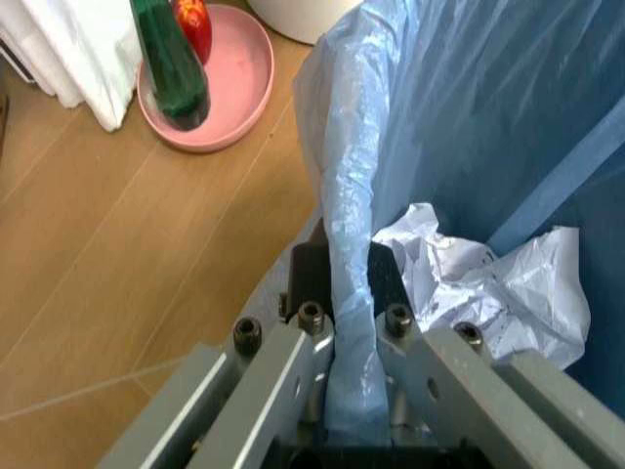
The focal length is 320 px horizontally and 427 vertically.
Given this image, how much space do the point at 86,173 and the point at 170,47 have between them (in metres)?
0.20

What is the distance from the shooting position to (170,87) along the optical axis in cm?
43.1

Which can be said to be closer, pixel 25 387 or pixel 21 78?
pixel 25 387

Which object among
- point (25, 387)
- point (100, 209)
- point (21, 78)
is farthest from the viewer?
point (21, 78)

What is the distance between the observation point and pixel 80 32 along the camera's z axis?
39.2 cm

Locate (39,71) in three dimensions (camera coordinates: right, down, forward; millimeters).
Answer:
(-390, -177, 453)

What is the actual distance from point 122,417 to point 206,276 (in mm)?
155

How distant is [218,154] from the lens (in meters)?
0.47

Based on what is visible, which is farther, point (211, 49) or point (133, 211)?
point (211, 49)

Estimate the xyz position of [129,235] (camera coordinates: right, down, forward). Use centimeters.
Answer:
(-24.9, 0.0, 43.6)

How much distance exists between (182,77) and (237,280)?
0.22 m

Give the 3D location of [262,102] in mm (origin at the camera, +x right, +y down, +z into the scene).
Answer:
(-72, -151, 477)

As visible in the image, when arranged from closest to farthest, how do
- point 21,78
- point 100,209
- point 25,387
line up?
point 25,387 → point 100,209 → point 21,78

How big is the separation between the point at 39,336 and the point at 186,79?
0.31 m

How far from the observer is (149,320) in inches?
15.82

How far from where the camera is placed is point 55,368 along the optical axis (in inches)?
15.12

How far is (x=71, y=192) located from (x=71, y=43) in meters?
0.15

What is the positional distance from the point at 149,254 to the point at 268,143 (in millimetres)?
205

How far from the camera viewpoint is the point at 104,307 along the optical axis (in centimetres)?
40.6

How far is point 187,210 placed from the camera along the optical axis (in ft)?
1.47

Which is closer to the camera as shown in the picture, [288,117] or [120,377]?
[120,377]

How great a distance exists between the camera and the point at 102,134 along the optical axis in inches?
19.04

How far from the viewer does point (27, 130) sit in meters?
0.48
